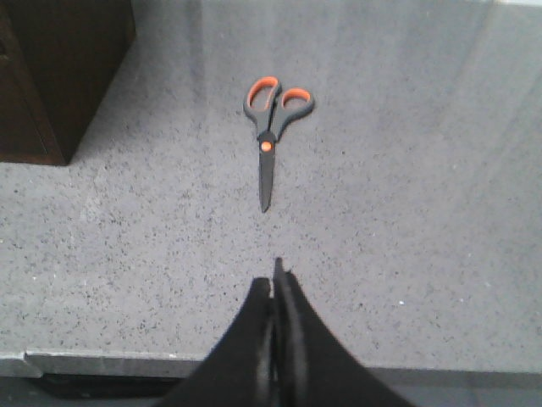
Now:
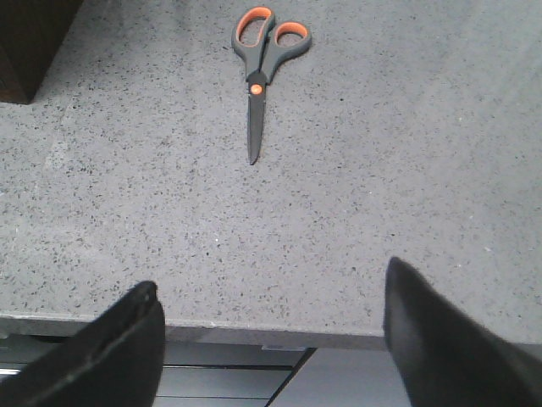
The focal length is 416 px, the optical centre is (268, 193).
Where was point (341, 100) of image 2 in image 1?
[343, 153]
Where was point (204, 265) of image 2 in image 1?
[222, 304]
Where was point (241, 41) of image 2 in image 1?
[252, 106]
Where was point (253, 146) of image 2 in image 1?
[264, 196]
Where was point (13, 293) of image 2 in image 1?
[51, 333]
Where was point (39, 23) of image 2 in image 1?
[78, 97]
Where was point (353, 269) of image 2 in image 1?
[360, 305]
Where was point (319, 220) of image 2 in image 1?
[327, 260]
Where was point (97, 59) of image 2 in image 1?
[126, 126]
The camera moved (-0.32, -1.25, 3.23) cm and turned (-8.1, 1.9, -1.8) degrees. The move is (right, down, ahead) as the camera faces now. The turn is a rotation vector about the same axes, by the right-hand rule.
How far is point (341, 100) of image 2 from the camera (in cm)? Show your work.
In image 1: (343, 153)
Lens distortion: small
Corrected for the turn = (343, 153) rotated by (8.1, -1.9, 1.8) degrees = (333, 95)
Shift in x = 333 − 341 = -8 px, too small to triangulate
Depth by eye ≈ 39.0 cm
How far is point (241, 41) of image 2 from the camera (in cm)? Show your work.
In image 1: (252, 106)
Lens distortion: small
Corrected for the turn = (252, 106) rotated by (8.1, -1.9, 1.8) degrees = (241, 41)
Shift in x = 241 − 241 = 0 px, too small to triangulate
Depth by eye ≈ 42.1 cm
